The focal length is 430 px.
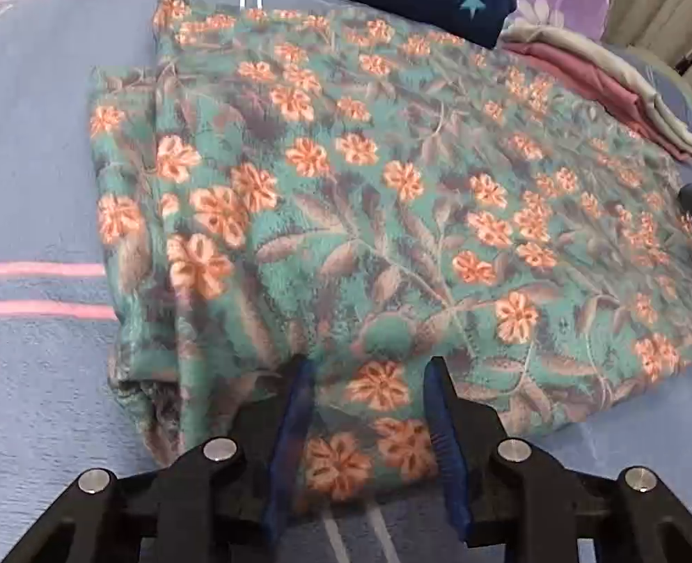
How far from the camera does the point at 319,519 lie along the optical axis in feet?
0.315

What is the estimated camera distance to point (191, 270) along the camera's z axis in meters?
0.101

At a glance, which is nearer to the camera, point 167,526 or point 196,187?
point 167,526

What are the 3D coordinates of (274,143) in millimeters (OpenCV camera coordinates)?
(-26, -49, 146)

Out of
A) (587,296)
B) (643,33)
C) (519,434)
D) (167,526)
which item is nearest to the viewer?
(167,526)

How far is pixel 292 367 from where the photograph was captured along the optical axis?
106 millimetres

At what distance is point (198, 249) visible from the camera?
105 mm

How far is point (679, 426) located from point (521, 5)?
48.14 inches

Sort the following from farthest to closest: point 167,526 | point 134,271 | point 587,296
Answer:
point 587,296
point 134,271
point 167,526

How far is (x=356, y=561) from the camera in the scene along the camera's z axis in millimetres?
91

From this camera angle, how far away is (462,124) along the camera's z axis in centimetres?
21.2

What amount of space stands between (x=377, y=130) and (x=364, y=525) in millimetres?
154

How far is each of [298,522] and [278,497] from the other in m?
0.031

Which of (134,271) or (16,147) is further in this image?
(16,147)

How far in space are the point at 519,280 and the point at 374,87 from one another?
0.121 m

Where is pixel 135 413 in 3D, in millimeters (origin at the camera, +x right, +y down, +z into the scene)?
(-50, 31, 89)

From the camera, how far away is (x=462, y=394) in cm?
12.3

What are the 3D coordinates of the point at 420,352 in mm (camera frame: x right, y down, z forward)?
(22, 21, 124)

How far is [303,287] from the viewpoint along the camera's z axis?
121mm

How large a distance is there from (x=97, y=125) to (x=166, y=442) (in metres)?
0.113

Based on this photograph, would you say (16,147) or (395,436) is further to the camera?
(16,147)

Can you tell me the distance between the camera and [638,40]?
1.141 m

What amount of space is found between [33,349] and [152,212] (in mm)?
52
